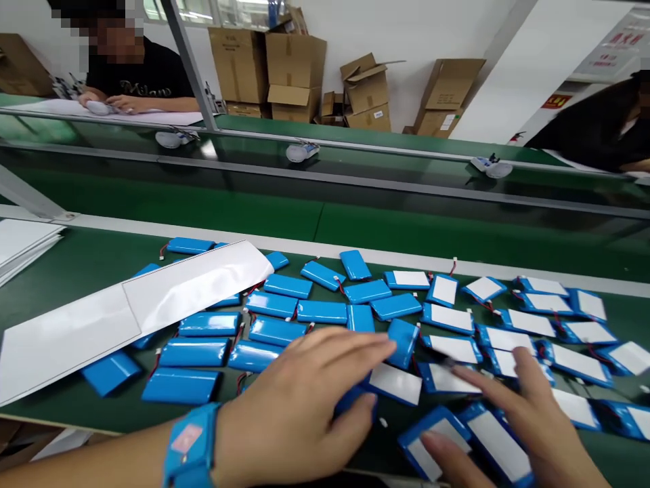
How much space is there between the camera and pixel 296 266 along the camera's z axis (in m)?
0.352

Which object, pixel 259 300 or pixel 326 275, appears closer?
pixel 259 300

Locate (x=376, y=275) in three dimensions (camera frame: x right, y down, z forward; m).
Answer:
(0.083, 0.069, 0.353)

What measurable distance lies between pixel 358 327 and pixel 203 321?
0.664 ft

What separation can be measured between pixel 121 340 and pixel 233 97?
8.079 ft

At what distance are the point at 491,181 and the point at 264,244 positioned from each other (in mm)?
847

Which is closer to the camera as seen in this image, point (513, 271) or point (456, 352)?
point (456, 352)

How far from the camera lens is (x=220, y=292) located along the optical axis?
286mm

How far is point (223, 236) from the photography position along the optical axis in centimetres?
36.7

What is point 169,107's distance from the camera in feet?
2.885

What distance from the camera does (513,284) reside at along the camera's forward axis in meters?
0.388

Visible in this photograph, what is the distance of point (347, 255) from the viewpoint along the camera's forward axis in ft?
1.222

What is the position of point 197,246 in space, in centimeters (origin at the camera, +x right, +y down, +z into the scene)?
(-22.0, 0.5, 34.7)

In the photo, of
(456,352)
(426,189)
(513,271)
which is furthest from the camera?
(426,189)

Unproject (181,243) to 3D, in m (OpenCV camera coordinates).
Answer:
(-0.247, -0.001, 0.346)

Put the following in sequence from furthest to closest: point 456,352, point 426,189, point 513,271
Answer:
1. point 426,189
2. point 513,271
3. point 456,352

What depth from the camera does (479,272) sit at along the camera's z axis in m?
0.382

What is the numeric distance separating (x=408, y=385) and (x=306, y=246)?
0.270 m

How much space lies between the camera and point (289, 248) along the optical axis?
364mm

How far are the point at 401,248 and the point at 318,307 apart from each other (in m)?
0.389

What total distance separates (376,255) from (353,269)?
0.189 feet

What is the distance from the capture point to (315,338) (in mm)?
206
